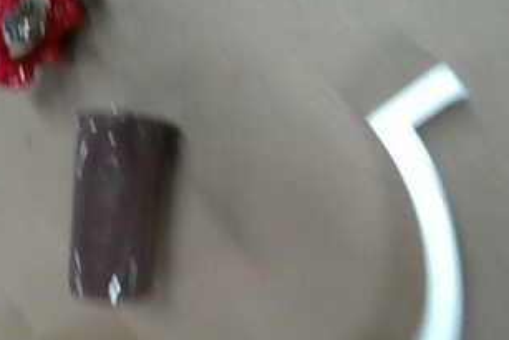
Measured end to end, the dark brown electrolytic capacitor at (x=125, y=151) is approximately 0.062 meters.
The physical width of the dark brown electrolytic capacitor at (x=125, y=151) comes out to 0.029 meters.
